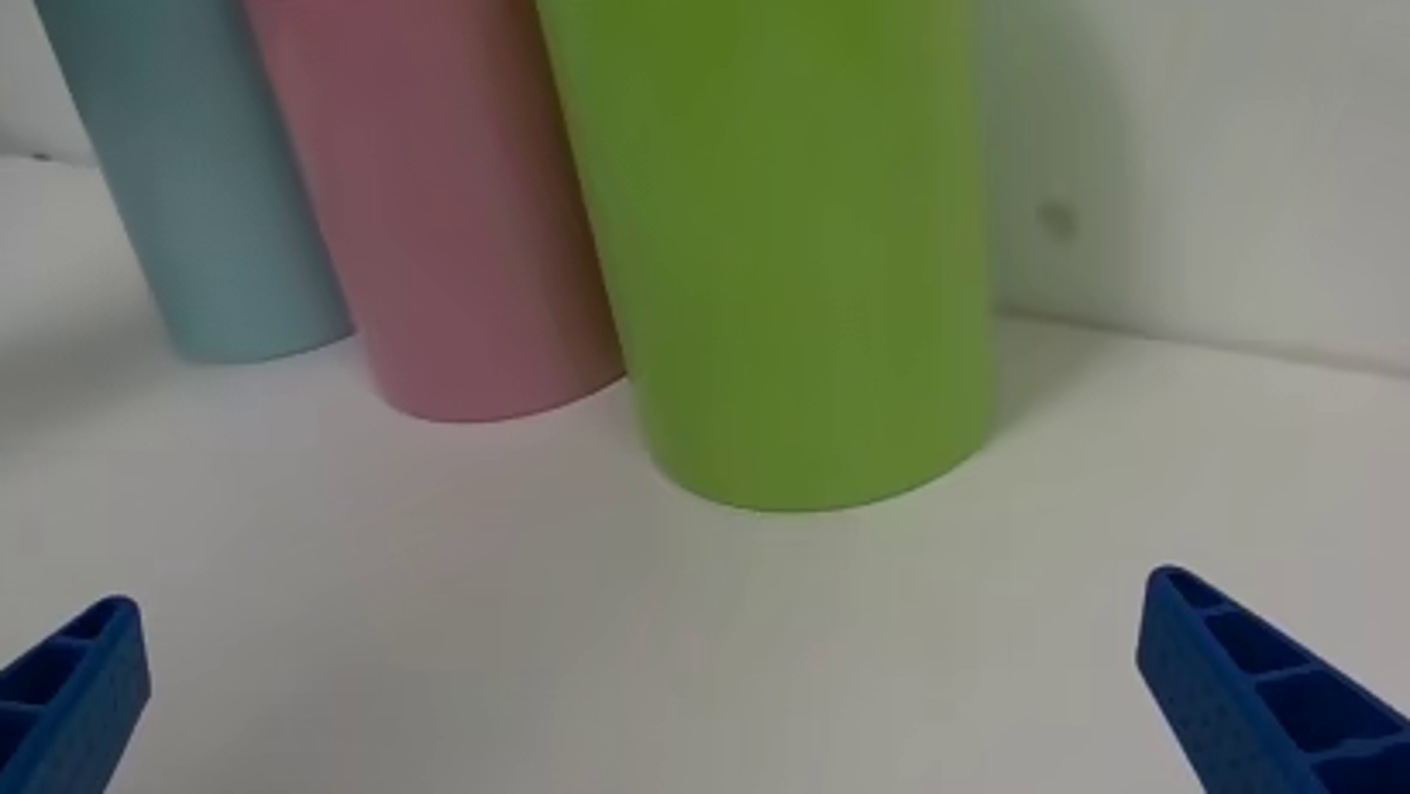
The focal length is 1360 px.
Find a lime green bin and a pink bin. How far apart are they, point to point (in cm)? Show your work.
Lime green bin: at (772, 118), depth: about 44.3 cm
Pink bin: at (410, 73), depth: about 53.6 cm
Gap across the image: about 13.6 cm
Depth gap = 53.6 - 44.3 = 9.3 cm
Total distance = sqrt(gap across the image^2 + depth gap^2) = sqrt(13.6^2 + 9.3^2) = 16.5 cm
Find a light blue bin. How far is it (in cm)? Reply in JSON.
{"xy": [166, 73], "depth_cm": 64.7}
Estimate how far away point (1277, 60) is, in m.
0.501
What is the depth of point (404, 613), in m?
0.507
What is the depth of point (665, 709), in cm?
43.9
